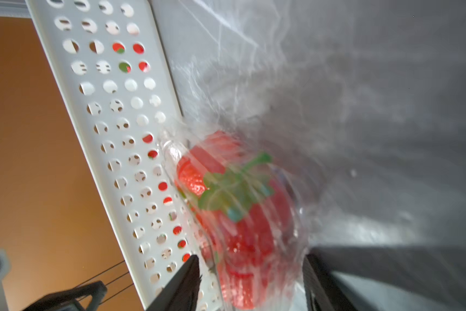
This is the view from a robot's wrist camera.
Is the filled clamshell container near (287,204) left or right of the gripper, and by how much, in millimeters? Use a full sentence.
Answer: The off-center distance of the filled clamshell container near (287,204) from the gripper centerline is 17 millimeters to the right.
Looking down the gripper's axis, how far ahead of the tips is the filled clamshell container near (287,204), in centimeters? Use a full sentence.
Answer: For the fingertips to be even with the filled clamshell container near (287,204), the arm must advance 1.0 centimeters.
